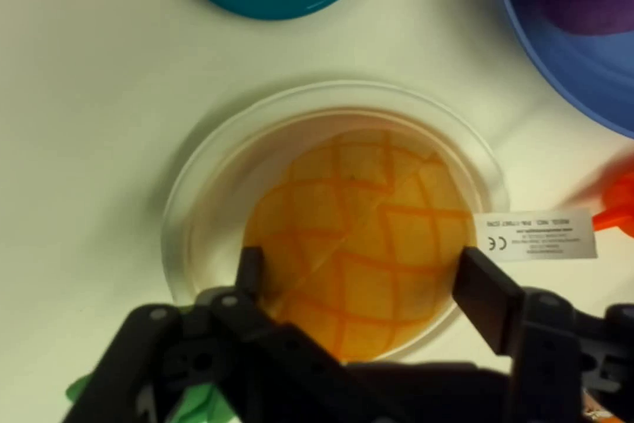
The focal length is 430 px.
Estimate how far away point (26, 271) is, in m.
0.24
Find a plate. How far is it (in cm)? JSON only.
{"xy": [343, 94], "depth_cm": 19.0}
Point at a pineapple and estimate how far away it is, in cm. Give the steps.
Location: (367, 223)
Edges: (276, 184), (449, 297)
Apparent size = √((449 - 276)² + (297 - 184)²) = 207 px
Actual size ≈ 7.6 cm
Depth = focal length · actual size / apparent size = 430 · 7.6 / 207 = 15.8 cm
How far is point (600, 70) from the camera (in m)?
0.19
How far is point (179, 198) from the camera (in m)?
0.22
